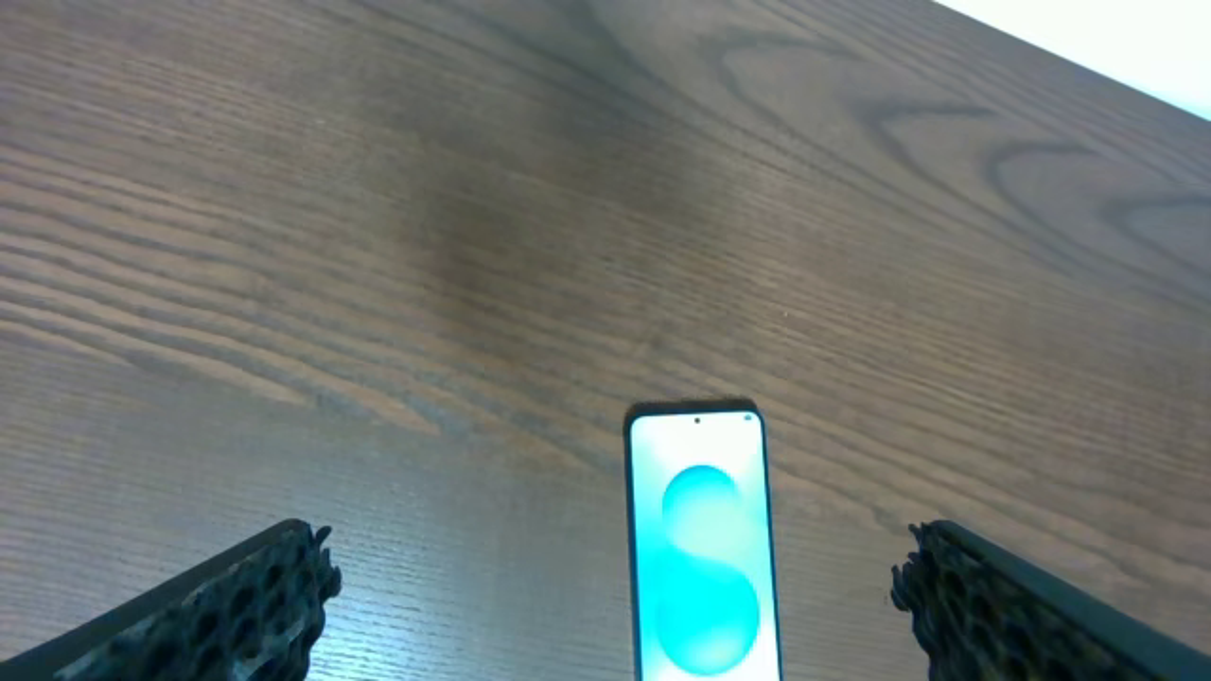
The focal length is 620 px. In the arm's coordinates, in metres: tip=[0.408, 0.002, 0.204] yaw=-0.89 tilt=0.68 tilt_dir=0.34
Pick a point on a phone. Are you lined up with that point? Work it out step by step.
Phone: pixel (704, 589)
Going straight down, the gripper lands at: (489, 486)
Error right in the picture ≈ 0.106 m
Error up in the picture ≈ -0.050 m
Picture right, in the arm's axes = (cos(yaw), sin(yaw)) = (cos(-0.89), sin(-0.89)) = (0.629, -0.777)
Picture up, in the arm's axes = (-sin(yaw), cos(yaw)) = (0.777, 0.629)
Move = error right * picture right + error up * picture up = 0.106 * (0.629, -0.777) + (-0.050) * (0.777, 0.629) = (0.028, -0.114) m
New position = tip + move = (0.408, 0.002) + (0.028, -0.114) = (0.436, -0.112) m
Length of the move = sqrt(0.028^2 + (-0.114)^2) = 0.117 m
Lined up (within 0.02 m)? 0.117 >= 0.02, so no
